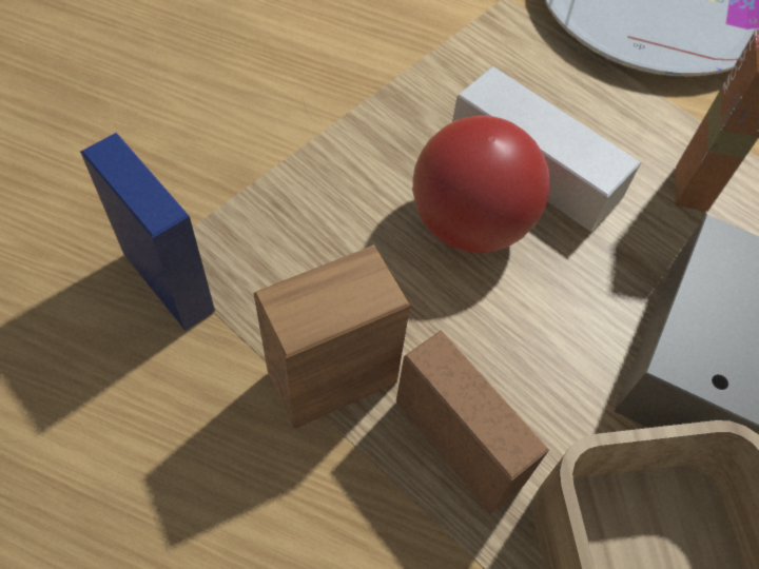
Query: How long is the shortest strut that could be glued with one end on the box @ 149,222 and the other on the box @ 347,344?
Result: 35 millimetres.
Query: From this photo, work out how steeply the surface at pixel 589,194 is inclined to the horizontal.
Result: 90 deg.
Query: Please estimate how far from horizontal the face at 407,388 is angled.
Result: 90 deg.
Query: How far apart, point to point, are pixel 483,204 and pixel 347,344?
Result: 84 millimetres.
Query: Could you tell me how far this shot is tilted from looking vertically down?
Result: 31 deg.
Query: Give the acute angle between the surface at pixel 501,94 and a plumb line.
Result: 90 deg.
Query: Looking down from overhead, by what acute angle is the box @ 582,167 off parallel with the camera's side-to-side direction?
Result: 42 deg.
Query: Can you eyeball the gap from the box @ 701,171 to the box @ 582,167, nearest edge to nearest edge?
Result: 24 millimetres.
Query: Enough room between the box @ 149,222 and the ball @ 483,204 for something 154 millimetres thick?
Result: No.
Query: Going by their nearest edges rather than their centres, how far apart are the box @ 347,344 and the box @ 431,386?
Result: 6 millimetres.
